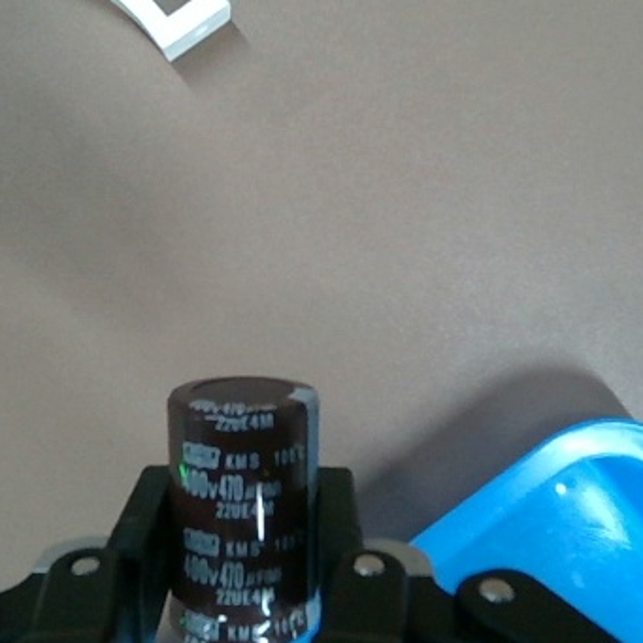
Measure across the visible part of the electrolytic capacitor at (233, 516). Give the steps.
Actual span ≈ 2.6 cm
Opposite edges: (174, 516), (315, 516)
Span in pixels = 315 - 174 = 141 px
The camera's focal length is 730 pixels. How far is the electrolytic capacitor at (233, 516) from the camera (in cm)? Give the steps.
Depth = focal length * actual span / span in pixels = 730 * 2.6 / 141 = 13.5 cm
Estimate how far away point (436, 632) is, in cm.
10.8
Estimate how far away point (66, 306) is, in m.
0.261
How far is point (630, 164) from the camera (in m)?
0.261
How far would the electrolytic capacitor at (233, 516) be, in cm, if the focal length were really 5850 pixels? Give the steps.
Depth = focal length * actual span / span in pixels = 5850 * 2.6 / 141 = 107.9 cm
